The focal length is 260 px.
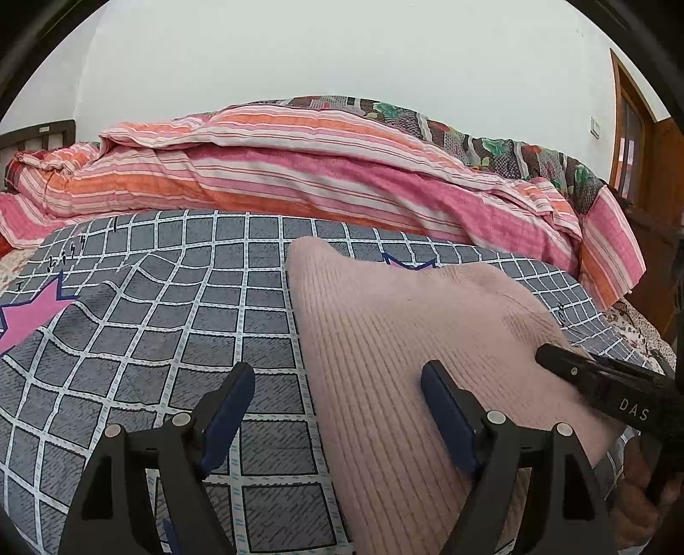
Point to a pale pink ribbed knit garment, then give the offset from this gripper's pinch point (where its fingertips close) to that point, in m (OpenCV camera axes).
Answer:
(406,342), offset (0.038, -0.010, 0.010)

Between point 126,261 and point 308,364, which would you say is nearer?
point 308,364

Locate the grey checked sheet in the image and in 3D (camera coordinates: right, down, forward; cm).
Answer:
(171, 308), at (-14.7, 1.0, 20.0)

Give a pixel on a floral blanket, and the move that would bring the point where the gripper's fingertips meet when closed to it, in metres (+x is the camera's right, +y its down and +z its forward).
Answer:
(492,145), offset (0.379, -0.407, 0.354)

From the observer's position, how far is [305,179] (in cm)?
36.2

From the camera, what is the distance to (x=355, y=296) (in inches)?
7.34

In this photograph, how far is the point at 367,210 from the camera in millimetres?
388

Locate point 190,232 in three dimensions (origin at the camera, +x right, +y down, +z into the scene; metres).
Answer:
(-0.188, -0.082, 0.289)

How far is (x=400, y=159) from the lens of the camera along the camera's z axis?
1.192 feet

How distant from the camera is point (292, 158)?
13.85 inches

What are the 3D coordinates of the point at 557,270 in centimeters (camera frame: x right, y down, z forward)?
(43.6, -5.2, 38.6)

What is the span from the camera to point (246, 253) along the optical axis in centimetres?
29.4

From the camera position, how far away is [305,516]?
0.274ft

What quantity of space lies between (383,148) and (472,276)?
25.4 cm

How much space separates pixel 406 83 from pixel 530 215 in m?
0.42

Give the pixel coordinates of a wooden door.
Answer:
(633, 141)

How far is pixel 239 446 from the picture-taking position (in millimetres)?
109

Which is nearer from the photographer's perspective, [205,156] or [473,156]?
[205,156]

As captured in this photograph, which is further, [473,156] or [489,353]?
[473,156]

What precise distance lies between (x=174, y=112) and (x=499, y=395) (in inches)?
34.93

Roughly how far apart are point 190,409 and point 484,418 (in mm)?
142
